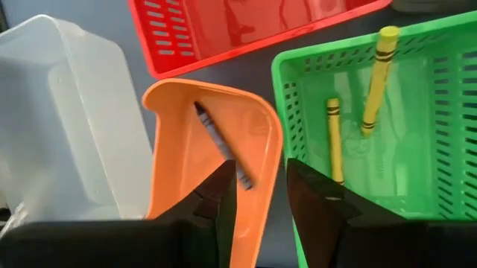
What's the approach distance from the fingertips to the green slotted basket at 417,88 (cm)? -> Around 7.6 cm
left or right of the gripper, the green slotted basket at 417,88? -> Right
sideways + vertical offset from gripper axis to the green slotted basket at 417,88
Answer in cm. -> Right 11.8 cm, then up 2.4 cm
